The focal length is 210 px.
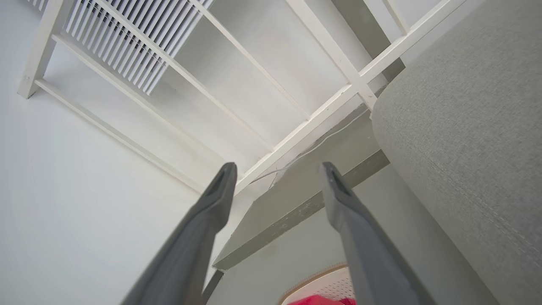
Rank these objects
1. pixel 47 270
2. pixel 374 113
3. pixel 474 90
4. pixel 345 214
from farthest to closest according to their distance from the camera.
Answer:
pixel 47 270 > pixel 374 113 > pixel 474 90 > pixel 345 214

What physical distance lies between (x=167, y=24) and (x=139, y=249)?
0.886 m

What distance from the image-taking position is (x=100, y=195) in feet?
2.684

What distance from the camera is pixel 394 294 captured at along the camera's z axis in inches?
2.06

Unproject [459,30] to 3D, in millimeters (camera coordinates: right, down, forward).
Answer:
(300, -194, 317)

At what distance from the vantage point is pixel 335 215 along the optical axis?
8.5 centimetres

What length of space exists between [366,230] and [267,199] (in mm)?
989

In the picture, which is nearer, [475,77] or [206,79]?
[475,77]

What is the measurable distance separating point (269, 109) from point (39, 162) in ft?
3.100

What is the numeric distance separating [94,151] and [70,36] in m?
0.428

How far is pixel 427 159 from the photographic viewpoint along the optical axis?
0.866ft

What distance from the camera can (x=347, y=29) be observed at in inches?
34.14

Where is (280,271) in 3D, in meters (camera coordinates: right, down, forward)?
(0.033, 0.439, 0.758)

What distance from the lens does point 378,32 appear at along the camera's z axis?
0.799 metres

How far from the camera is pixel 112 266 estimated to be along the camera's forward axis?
82.0cm

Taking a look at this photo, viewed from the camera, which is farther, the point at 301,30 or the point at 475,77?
the point at 301,30

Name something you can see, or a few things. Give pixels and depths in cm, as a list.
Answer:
- basket (327,287): 48.3 cm

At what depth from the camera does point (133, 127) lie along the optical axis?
88.4cm
